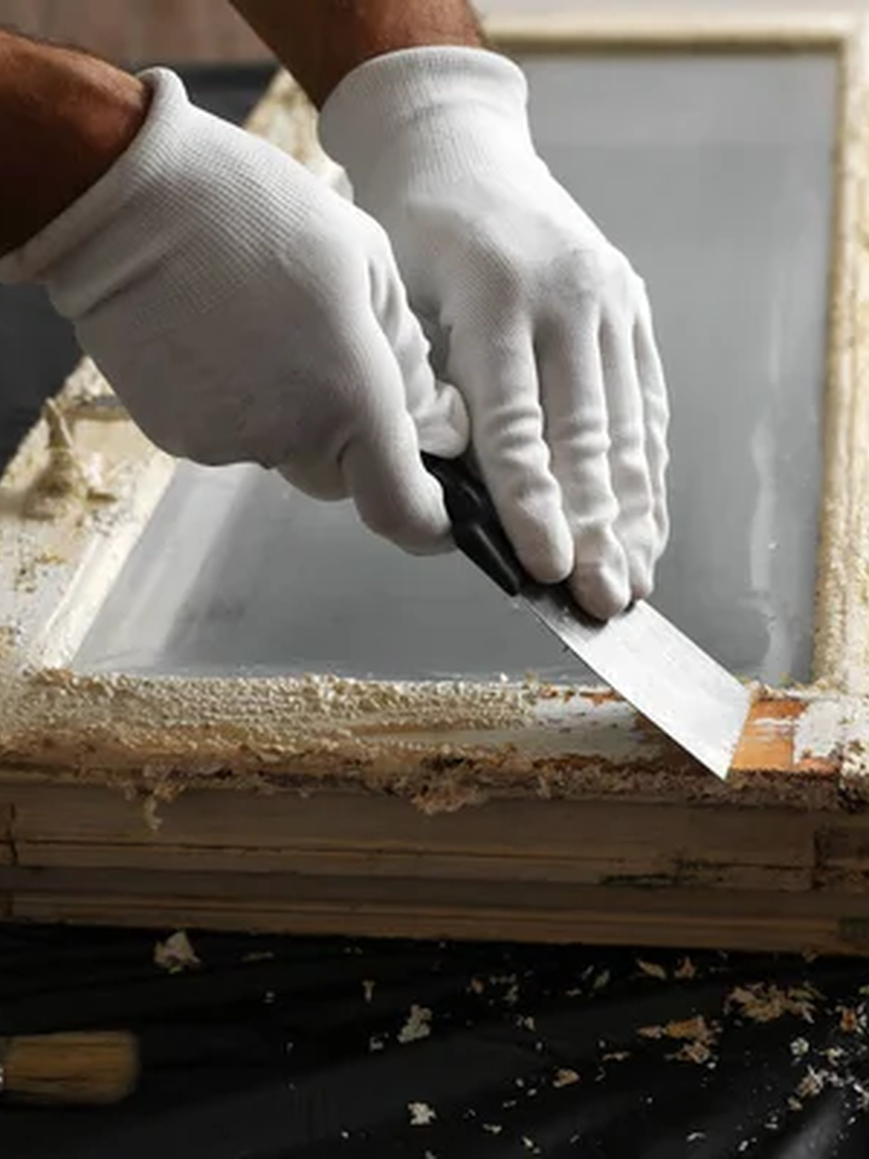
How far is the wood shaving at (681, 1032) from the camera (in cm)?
93.2
